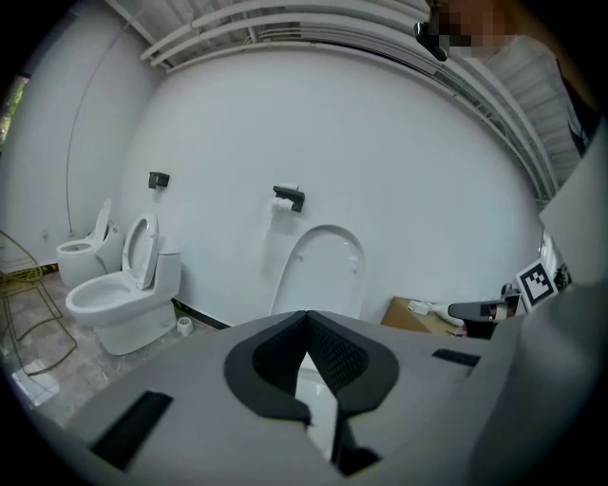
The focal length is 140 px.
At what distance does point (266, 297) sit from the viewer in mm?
879

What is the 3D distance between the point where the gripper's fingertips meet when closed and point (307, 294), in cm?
53.6

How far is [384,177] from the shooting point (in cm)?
76.7

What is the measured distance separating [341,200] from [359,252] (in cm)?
33.8

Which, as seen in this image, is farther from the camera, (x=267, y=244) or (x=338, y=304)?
(x=267, y=244)

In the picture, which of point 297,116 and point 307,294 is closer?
point 307,294

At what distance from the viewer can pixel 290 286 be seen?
608 millimetres

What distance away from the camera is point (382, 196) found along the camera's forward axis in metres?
0.781

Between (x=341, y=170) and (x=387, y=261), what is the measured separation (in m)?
0.620

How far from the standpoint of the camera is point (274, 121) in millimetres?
756

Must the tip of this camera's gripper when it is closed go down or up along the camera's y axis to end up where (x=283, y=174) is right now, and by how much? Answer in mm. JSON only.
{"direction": "up", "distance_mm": 462}

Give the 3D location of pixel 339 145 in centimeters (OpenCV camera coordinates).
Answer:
(20.8, -59.2, 76.0)

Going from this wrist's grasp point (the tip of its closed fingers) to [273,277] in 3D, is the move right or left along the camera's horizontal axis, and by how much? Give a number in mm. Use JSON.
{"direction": "left", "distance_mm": 205}

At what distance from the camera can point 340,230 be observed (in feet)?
2.033

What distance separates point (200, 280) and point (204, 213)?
485 mm

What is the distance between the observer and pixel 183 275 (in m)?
0.899

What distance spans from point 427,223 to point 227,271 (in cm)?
136.2

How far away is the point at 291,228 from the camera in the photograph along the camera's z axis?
82.6cm

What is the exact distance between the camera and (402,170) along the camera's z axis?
0.755 meters

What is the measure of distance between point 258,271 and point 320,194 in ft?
1.969

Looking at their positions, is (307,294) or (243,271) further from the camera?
(243,271)

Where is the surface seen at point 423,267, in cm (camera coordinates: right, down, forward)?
(80.5, 16.3, 81.3)

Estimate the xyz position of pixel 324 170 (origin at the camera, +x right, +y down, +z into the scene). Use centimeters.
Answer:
(11.2, -42.7, 78.2)

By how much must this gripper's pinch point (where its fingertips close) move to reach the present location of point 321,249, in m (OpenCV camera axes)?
(0.064, -0.028, 0.518)

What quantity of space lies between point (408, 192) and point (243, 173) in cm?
104.6
